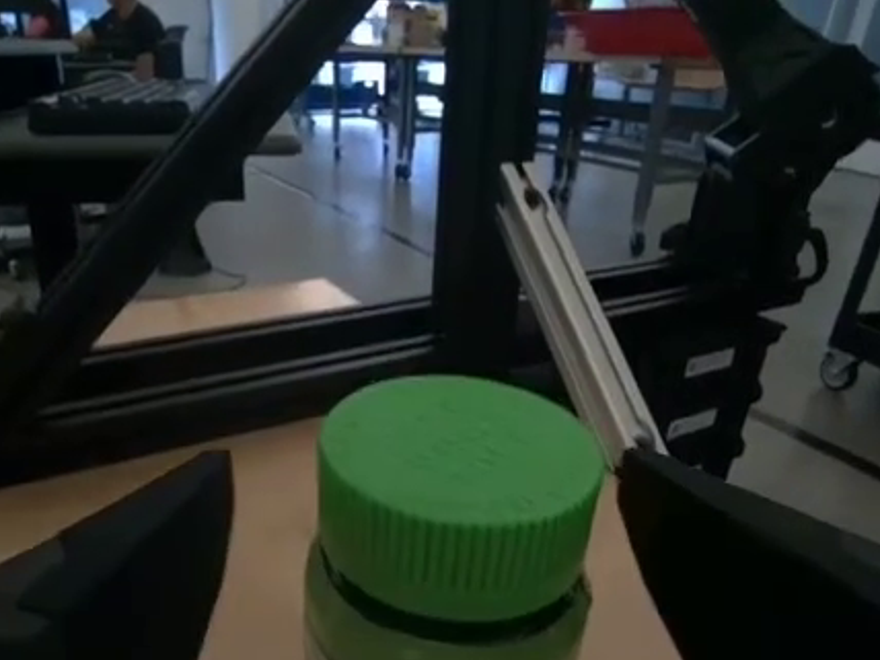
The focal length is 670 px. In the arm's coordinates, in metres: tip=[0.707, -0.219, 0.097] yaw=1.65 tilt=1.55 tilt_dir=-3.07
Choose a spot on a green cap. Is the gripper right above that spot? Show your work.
Green cap: at (459, 502)
Where the gripper would land: (429, 482)
Gap right in the picture ≈ 0.002 m
Gap up in the picture ≈ -0.022 m
Picture right, in the arm's axes = (cos(yaw), sin(yaw)) = (cos(1.65), sin(1.65)) = (-0.079, 0.997)
Picture up, in the arm's axes = (-sin(yaw), cos(yaw)) = (-0.997, -0.079)
Move = gap right * picture right + gap up * picture up = 0.002 * (-0.079, 0.997) + (-0.022) * (-0.997, -0.079) = (0.022, 0.004) m
Target = tip + move = (0.707, -0.219) + (0.022, 0.004) = (0.729, -0.215) m
Distance to move = sqrt(0.022^2 + 0.004^2) = 0.022 m
Lined up (within 0.02 m)? 0.022 >= 0.02, so no
